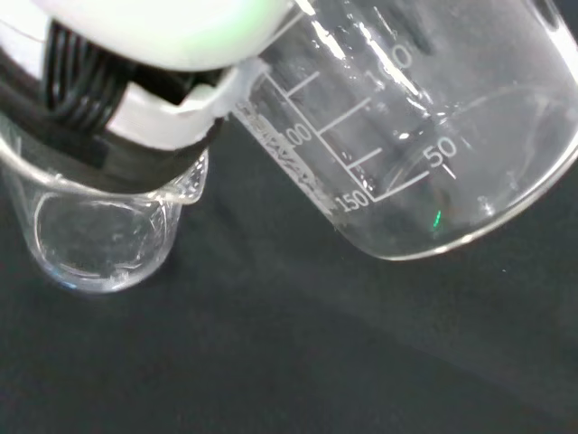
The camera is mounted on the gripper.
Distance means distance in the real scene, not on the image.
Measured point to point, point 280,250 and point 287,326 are 4.0 centimetres apart.
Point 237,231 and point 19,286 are 10.0 centimetres apart.
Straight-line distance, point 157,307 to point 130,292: 1.4 centimetres.
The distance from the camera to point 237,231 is 27.7 centimetres.
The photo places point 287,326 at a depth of 26.2 centimetres.
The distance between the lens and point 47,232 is 24.9 centimetres.
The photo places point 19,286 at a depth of 23.8 centimetres.
